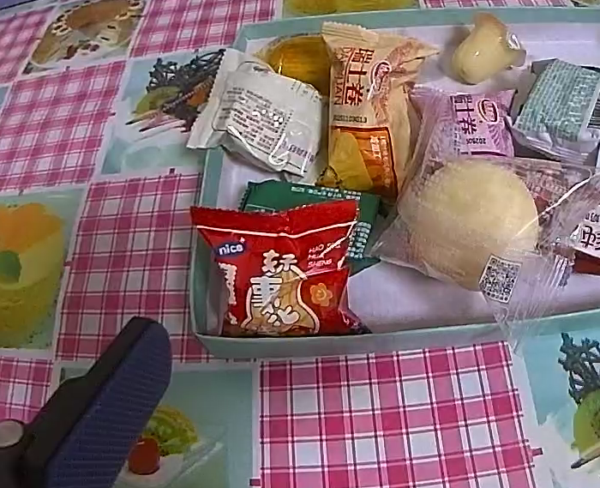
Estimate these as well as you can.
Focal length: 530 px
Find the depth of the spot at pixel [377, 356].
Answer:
approximately 25.5 centimeters
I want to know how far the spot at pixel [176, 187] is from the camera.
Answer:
approximately 32.9 centimeters
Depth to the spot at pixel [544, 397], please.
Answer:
approximately 22.7 centimeters
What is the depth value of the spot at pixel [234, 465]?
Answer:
approximately 23.5 centimeters
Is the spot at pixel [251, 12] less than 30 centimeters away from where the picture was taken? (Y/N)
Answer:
N
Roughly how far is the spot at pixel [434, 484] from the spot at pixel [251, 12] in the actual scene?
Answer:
approximately 37.6 centimeters
